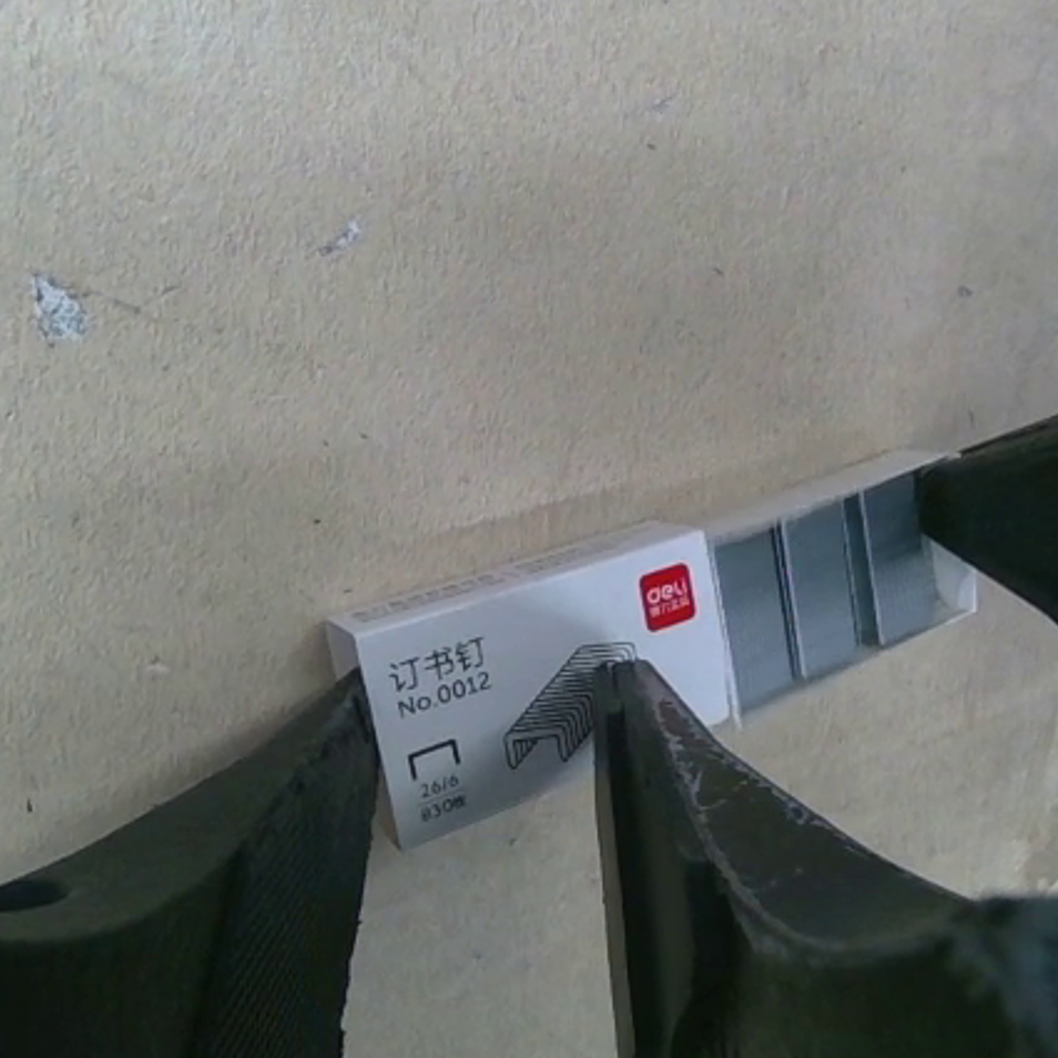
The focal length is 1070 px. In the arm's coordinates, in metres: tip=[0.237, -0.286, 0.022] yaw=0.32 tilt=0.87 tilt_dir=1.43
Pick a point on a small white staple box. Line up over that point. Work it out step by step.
Small white staple box: at (479, 650)
Going straight down, the gripper lands at: (502, 686)
Gap right in the image: about -0.006 m
Gap up in the image: about 0.006 m
Image right, in the arm's axes = (cos(yaw), sin(yaw)) = (cos(0.32), sin(0.32)) = (0.949, 0.315)
Image up, in the arm's axes = (-sin(yaw), cos(yaw)) = (-0.315, 0.949)
Move = gap right * image right + gap up * image up = -0.006 * (0.949, 0.315) + 0.006 * (-0.315, 0.949) = (-0.008, 0.004) m
Goal = tip + move = (0.237, -0.286) + (-0.008, 0.004) = (0.229, -0.282) m
Length of the move = sqrt((-0.008)^2 + 0.004^2) = 0.009 m
Lined up before the move (within 0.02 m)? 0.009 < 0.02, so yes
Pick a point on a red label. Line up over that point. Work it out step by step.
Red label: at (670, 601)
Going straight down, the gripper lands at: (502, 686)
Gap right in the image: about 0.024 m
Gap up in the image: about 0.011 m
Image right, in the arm's axes = (cos(yaw), sin(yaw)) = (cos(0.32), sin(0.32)) = (0.949, 0.315)
Image up, in the arm's axes = (-sin(yaw), cos(yaw)) = (-0.315, 0.949)
Move = gap right * image right + gap up * image up = 0.024 * (0.949, 0.315) + 0.011 * (-0.315, 0.949) = (0.019, 0.018) m
Goal = tip + move = (0.237, -0.286) + (0.019, 0.018) = (0.256, -0.268) m
Length of the move = sqrt(0.019^2 + 0.018^2) = 0.026 m
Lined up before the move (within 0.02 m)? 0.026 >= 0.02, so no
